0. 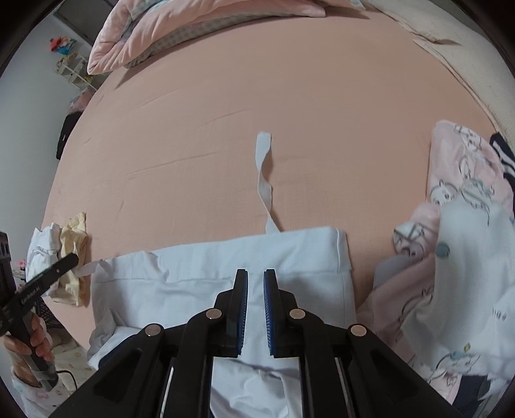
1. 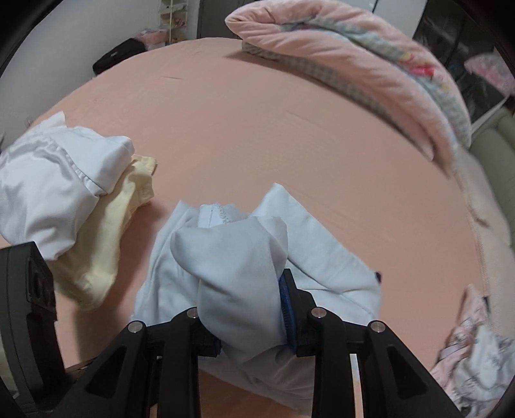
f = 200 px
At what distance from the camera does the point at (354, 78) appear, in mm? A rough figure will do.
Approx. 425 mm.

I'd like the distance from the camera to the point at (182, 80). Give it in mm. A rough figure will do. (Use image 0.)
Approx. 337 mm.

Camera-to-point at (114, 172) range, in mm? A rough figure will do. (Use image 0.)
Approx. 327 mm.

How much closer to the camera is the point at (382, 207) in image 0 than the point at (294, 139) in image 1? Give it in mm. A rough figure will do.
156 mm.

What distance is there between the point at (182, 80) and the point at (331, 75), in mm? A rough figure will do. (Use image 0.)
Approx. 320 mm.

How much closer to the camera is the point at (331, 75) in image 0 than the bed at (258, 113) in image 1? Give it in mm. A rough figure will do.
132 mm.

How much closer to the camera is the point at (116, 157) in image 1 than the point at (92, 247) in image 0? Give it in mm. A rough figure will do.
172 mm.

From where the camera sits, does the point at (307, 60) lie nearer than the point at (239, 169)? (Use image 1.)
No.

